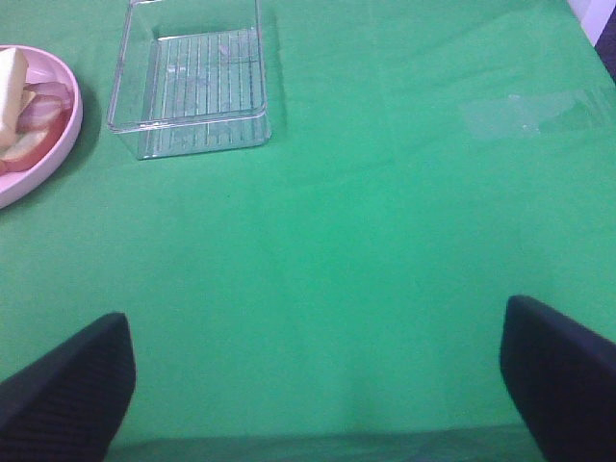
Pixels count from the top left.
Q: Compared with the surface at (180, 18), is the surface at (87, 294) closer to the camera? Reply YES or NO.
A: YES
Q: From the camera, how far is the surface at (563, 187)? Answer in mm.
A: 382 millimeters or so.
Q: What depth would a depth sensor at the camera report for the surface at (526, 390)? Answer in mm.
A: About 110 millimeters from the camera.
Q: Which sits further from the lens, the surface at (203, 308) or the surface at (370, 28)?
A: I'd go with the surface at (370, 28).
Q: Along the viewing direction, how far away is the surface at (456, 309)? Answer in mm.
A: About 332 millimeters.
